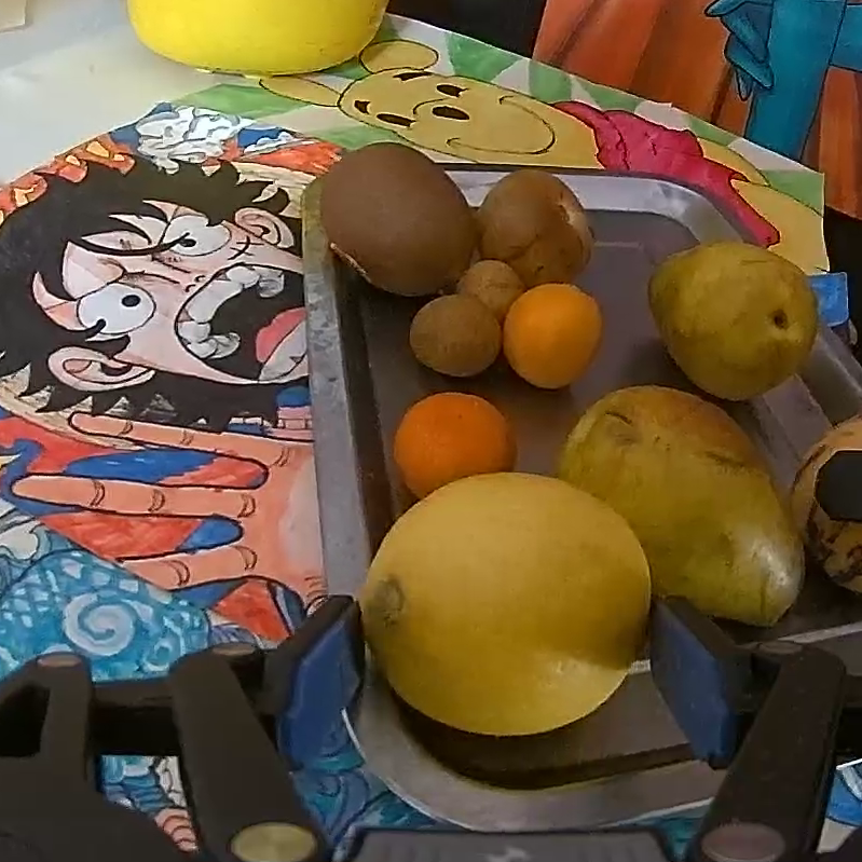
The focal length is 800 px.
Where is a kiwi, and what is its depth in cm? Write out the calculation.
Location: (396, 217)
Edges: (351, 266), (444, 173)
Span in pixels = sqrt((444 - 351)^2 + (266 - 173)^2) = 132 px
True span: about 4.8 cm
Distance = focal length * true span / span in pixels = 800 * 4.8 / 132 = 29.1 cm
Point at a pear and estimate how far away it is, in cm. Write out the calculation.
Location: (731, 310)
Edges: (707, 245), (769, 390)
Span in pixels = sqrt((769 - 707)^2 + (390 - 245)^2) = 158 px
True span: about 5.3 cm
Distance = focal length * true span / span in pixels = 800 * 5.3 / 158 = 26.8 cm
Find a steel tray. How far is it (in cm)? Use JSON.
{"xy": [612, 767], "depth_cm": 16.4}
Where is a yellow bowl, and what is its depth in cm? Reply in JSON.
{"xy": [210, 3], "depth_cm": 38.5}
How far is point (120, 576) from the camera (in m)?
0.176
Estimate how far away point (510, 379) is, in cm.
27.1
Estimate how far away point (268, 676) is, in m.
0.101
